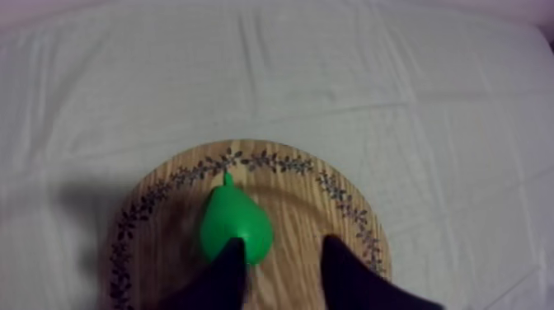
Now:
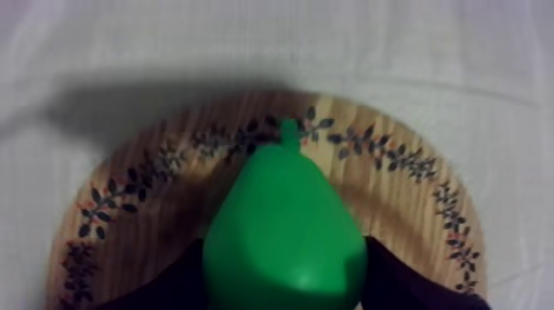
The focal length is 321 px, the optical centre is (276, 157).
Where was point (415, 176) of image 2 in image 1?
[300, 172]
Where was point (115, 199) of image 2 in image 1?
[136, 215]
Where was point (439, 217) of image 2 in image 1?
[325, 192]
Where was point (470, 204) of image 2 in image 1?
[346, 181]
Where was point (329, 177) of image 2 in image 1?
[246, 183]
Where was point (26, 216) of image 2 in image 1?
[81, 239]
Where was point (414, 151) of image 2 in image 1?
[295, 158]
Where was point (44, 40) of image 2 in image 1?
[75, 137]
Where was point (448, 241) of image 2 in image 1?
[337, 207]
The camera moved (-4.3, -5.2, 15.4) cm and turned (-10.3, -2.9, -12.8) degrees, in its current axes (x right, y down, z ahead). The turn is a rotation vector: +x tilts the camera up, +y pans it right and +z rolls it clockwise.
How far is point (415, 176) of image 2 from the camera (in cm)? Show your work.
Match in image 1: (300, 172)
Lens distortion: too large to triangulate
Estimated depth: about 19.2 cm
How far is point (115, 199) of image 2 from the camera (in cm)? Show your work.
Match in image 1: (136, 215)
Lens distortion: too large to triangulate
Estimated depth: about 16.4 cm
